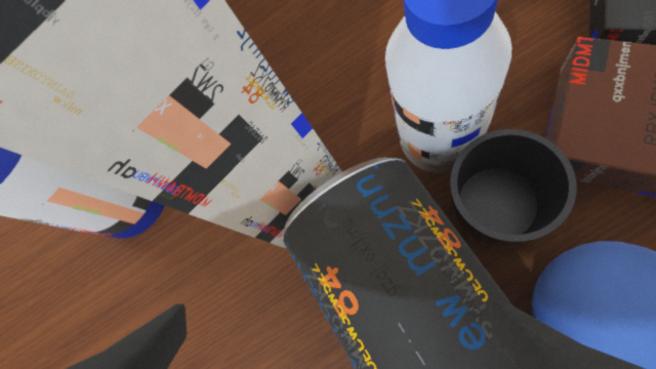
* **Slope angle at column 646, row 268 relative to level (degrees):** 37 deg
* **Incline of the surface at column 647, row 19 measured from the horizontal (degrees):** 0 deg
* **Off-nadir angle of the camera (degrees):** 21 deg
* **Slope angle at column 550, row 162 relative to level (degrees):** 88 deg
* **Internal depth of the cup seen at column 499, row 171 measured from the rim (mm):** 42mm
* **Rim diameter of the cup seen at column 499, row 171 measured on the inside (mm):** 47mm
